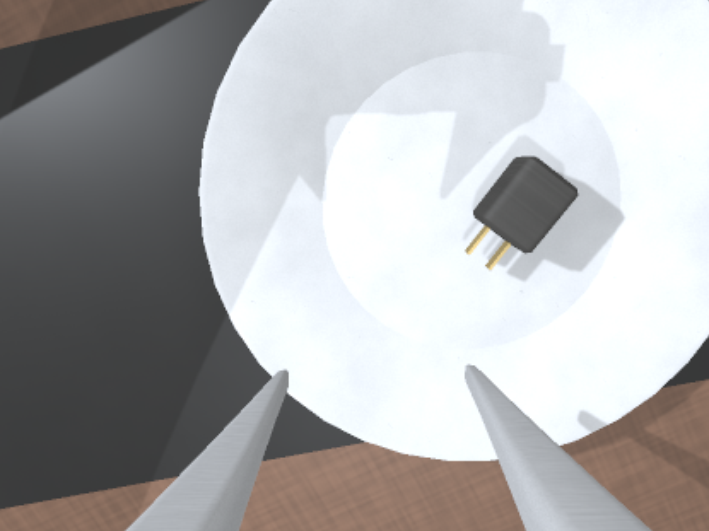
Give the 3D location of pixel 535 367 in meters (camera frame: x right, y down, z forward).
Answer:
(0.096, 0.054, 0.222)

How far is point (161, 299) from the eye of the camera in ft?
0.767

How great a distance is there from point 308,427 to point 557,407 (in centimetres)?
13.6

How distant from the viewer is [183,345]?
0.240m

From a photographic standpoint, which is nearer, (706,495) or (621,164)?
(621,164)

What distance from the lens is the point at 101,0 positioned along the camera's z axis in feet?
0.654

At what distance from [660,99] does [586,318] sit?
0.110 metres

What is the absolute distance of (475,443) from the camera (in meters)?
0.223

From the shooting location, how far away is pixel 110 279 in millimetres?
233

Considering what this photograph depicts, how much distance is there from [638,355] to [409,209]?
0.450ft

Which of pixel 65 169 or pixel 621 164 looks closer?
pixel 621 164

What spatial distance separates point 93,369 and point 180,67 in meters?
0.170

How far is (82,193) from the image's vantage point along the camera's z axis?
0.729 ft

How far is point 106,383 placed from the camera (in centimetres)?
24.8

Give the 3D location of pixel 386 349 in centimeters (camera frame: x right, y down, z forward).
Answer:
(1.8, 4.4, 22.6)

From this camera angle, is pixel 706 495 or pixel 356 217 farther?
pixel 706 495

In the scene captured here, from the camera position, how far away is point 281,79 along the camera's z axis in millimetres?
189
